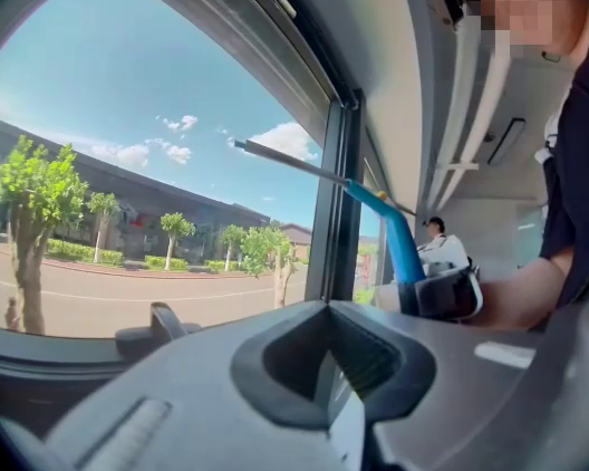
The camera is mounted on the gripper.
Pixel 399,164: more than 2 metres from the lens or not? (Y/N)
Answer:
N
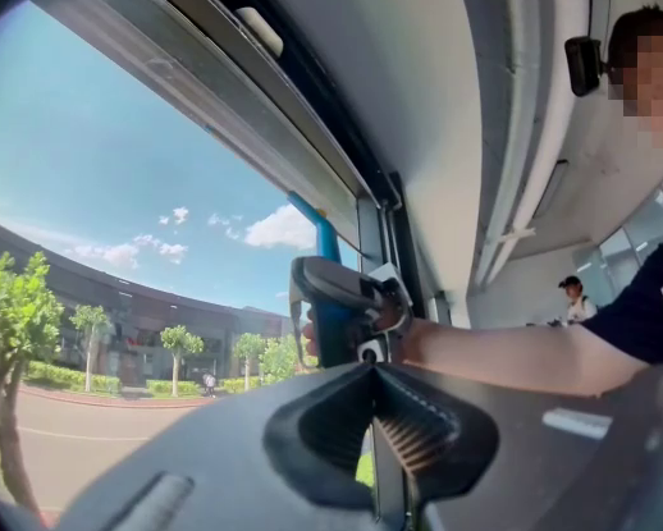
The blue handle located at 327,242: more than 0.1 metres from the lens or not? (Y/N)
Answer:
Y
